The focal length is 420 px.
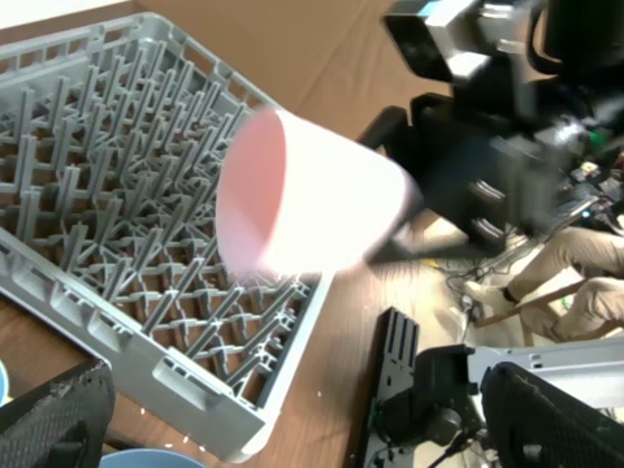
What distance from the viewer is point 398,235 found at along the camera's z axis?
197mm

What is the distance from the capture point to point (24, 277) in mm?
362

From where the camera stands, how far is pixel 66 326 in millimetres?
374

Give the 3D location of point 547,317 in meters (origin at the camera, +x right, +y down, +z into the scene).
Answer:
(1.171, 0.417, 2.111)

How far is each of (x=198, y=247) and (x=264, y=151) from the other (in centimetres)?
40.7

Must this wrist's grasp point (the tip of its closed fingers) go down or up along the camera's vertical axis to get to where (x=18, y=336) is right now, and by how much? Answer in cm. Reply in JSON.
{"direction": "down", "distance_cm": 6.2}

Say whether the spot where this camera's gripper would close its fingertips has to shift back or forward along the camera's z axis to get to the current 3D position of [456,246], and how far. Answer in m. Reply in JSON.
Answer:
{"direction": "forward", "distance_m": 0.112}

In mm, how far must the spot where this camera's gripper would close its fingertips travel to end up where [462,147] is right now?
157

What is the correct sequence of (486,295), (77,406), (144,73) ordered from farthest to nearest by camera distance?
(486,295) → (144,73) → (77,406)

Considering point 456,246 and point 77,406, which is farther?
point 456,246

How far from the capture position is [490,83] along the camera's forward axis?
0.217 m

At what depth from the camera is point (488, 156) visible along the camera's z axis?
19.5 centimetres

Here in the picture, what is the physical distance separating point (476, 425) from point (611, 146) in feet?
1.041

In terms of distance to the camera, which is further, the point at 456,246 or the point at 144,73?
the point at 144,73

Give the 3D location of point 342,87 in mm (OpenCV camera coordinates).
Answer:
(62, -303, 875)

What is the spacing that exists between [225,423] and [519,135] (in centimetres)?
33.6

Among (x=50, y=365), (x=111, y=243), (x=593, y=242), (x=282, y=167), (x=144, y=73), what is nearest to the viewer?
(x=282, y=167)

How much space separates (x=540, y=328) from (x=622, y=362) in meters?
1.987

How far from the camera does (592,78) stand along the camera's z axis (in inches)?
9.42

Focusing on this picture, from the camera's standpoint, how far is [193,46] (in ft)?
2.303

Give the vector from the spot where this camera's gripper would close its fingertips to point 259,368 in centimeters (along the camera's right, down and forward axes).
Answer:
(-5.9, 12.5, 40.2)

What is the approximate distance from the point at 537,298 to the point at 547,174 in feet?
7.863

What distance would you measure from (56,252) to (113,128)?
0.723 feet

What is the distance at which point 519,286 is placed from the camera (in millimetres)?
2452

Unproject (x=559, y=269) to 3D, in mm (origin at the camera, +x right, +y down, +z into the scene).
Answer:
(1276, 184, 2193)

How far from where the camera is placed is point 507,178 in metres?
0.195

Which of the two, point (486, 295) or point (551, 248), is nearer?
point (551, 248)
